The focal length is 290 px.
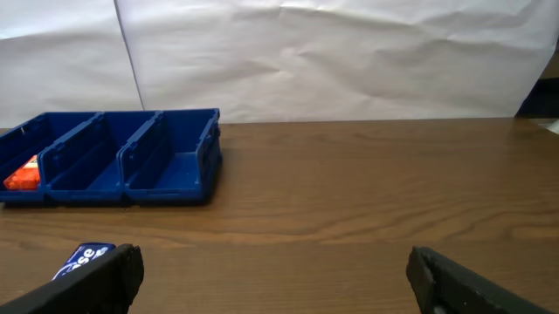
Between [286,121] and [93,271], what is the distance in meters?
0.561

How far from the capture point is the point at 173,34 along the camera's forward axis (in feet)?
1.750

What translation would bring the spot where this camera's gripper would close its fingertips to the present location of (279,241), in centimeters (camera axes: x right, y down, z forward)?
(0.2, 6.2, 22.5)

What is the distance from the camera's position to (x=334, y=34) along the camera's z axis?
53.3 centimetres

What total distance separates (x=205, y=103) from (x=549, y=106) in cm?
74.0

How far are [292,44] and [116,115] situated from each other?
0.333 meters

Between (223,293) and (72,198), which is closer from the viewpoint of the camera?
(223,293)

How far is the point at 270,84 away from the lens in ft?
1.900

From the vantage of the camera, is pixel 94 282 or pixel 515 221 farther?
pixel 515 221

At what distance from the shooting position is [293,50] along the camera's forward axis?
1.794 feet

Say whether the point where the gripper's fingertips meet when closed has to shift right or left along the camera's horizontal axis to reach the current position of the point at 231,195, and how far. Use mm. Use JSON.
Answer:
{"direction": "left", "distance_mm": 66}

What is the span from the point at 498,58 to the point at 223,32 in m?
0.541

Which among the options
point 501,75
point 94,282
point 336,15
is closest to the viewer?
point 94,282

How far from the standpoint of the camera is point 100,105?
1.975ft

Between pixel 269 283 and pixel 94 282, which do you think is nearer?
pixel 94 282

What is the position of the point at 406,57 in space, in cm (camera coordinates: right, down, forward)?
(25.2, -20.1, 55.7)

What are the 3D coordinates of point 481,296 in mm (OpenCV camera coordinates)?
(47, 32, 66)

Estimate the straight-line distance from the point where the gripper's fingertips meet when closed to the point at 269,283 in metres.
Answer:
0.199

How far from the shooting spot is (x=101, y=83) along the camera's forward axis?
58.0 centimetres

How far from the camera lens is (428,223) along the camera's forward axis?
1.135ft

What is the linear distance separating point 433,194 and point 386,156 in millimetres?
112

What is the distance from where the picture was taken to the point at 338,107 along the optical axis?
607mm

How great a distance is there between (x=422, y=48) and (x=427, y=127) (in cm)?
15.6

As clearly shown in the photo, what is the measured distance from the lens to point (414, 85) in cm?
58.5

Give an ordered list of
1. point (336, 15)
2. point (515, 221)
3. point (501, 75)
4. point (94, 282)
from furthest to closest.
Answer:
1. point (501, 75)
2. point (336, 15)
3. point (515, 221)
4. point (94, 282)

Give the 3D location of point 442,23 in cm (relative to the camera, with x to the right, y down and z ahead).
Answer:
(30.5, -25.4, 52.7)

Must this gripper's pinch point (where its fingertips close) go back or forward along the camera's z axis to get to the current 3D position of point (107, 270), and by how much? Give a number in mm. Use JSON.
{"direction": "back", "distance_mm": 21}
